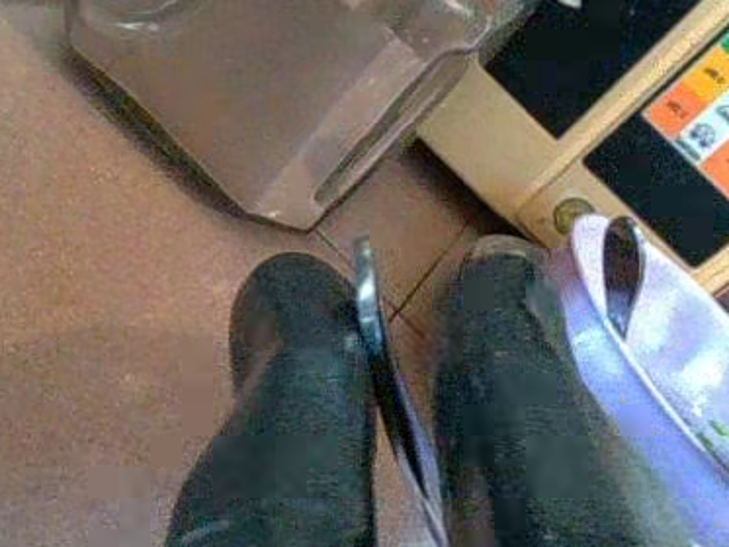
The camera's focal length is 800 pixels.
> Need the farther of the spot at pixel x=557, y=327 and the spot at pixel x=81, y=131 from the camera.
the spot at pixel x=81, y=131
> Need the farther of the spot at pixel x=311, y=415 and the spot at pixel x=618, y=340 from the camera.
the spot at pixel x=618, y=340
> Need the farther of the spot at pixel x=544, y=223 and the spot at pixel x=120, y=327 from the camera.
the spot at pixel x=544, y=223
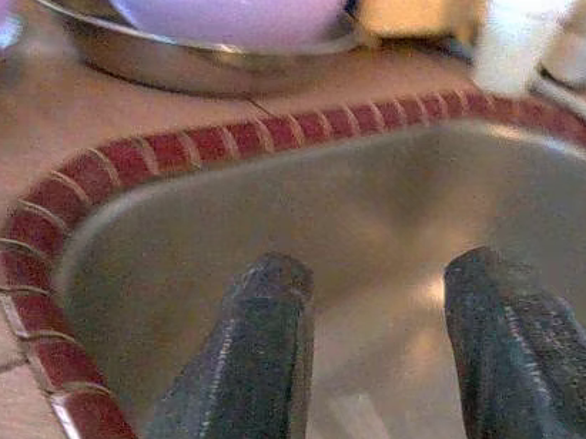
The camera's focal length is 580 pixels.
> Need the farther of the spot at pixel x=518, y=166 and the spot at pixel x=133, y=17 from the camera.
the spot at pixel x=518, y=166
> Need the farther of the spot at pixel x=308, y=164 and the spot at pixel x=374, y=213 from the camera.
the spot at pixel x=374, y=213
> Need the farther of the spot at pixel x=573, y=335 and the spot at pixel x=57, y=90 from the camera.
the spot at pixel x=57, y=90
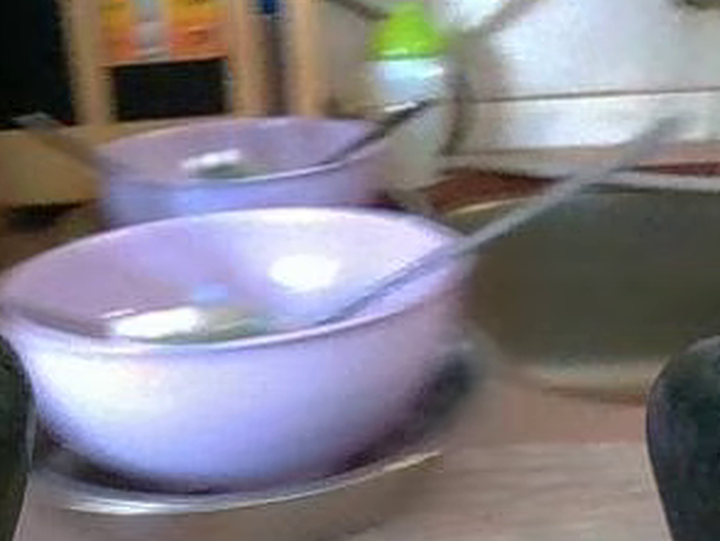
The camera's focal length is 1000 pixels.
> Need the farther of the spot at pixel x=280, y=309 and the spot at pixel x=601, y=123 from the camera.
the spot at pixel x=601, y=123
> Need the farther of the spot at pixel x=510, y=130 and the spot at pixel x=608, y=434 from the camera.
the spot at pixel x=510, y=130
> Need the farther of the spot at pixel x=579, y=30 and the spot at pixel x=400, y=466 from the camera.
the spot at pixel x=579, y=30
